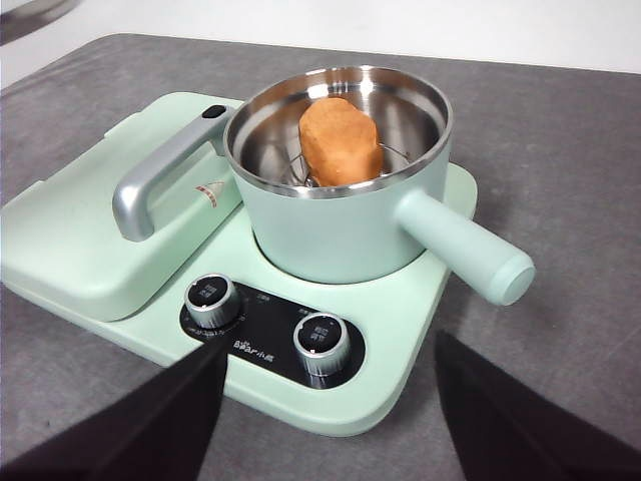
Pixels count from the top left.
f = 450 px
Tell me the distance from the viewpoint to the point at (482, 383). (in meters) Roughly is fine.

The camera is 0.09 m from the point at (482, 383).

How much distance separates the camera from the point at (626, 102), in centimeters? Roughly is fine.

The depth is 53 cm.

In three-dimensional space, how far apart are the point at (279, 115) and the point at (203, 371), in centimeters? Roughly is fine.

That's roughly 29 cm.

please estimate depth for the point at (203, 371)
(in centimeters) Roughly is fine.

Roughly 10 cm.

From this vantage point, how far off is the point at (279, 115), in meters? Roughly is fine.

The point at (279, 115) sits about 0.36 m away.

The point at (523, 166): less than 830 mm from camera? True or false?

true

